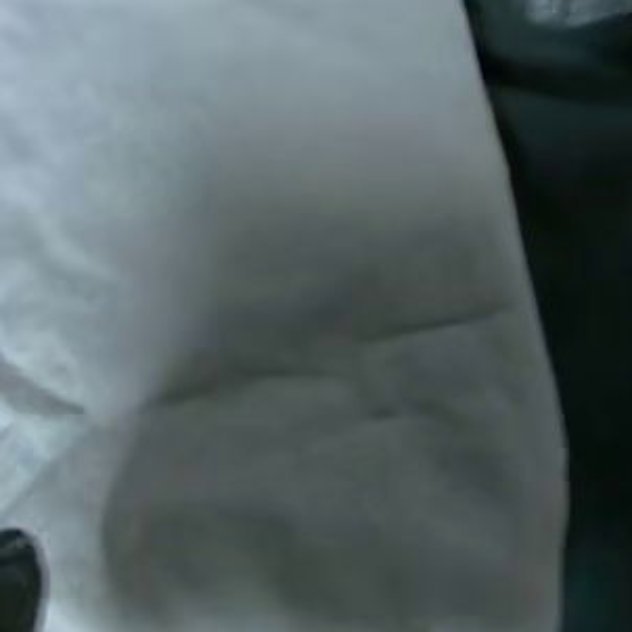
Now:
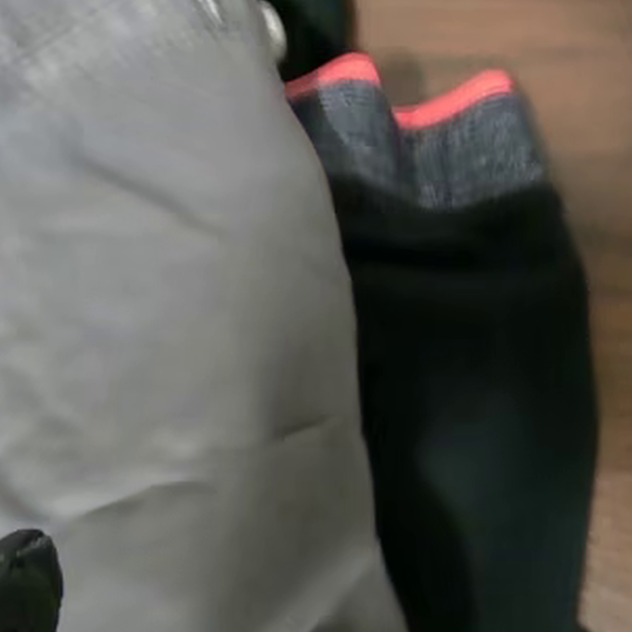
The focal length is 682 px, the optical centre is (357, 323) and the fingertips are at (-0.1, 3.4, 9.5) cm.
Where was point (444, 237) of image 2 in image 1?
[568, 57]
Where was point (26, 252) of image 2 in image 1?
[14, 32]
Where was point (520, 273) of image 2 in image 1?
out of view
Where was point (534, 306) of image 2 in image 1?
out of view
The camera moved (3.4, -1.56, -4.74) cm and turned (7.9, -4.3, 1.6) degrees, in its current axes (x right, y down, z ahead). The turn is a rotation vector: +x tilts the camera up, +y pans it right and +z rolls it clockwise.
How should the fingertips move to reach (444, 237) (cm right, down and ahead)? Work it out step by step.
Same point in image 1: (568, 57)
Lens distortion: small
With the camera's turn undone = (568, 57) rotated by (-7.9, 4.3, -1.6) degrees = (609, 149)
Parallax in x = 609 − 444 = 165 px
Pixels from centre = 609 − 357 = 252 px
Depth = (focal length × move right − pixels from centre × move ahead) ÷ parallax = (682 × 3.4 − 252 × (-4.74)) ÷ 165 = (2318.8 − (-1194.48)) ÷ 165 = 3513.28 ÷ 165 = 21.3 cm
Right of the camera = (x − centre x) × depth ÷ focal length = (444 − 357) × 21.3 ÷ 682 = 2.7 cm
Down from the camera = (y − centre y) × depth ÷ focal length = (237 − 323) × 21.3 ÷ 682 = -2.7 cm
From the fingertips = (right, down, depth) − fingertips = (2.7, -2.7, 21.3) − (-0.1, 3.4, 9.5) = (2.8, -6.1, 11.8) cm
Would the fingertips close on that exact spot? no
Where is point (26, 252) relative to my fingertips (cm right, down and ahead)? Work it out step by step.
Same point in image 1: (14, 32)
Lens distortion: small
With the camera's turn undone = (14, 32) rotated by (-7.9, 4.3, -1.6) degrees = (84, 153)
Parallax in y = 153 − 252 = -99 px
Pixels from centre = 153 − 323 = -170 px
Depth = (focal length × move down − pixels from centre × move ahead) ÷ parallax = (682 × (-1.56) − (-170) × (-4.74)) ÷ (-99) = (-1063.92 − 805.8) ÷ (-99) = -1869.72 ÷ (-99) = 18.9 cm
Right of the camera = (x − centre x) × depth ÷ focal length = (26 − 357) × 18.9 ÷ 682 = -9.2 cm
Down from the camera = (y − centre y) × depth ÷ focal length = (252 − 323) × 18.9 ÷ 682 = -2.0 cm
From the fingertips = (right, down, depth) − fingertips = (-9.2, -2.0, 18.9) − (-0.1, 3.4, 9.5) = (-9.1, -5.4, 9.4) cm
Would the fingertips close on that exact spot? no
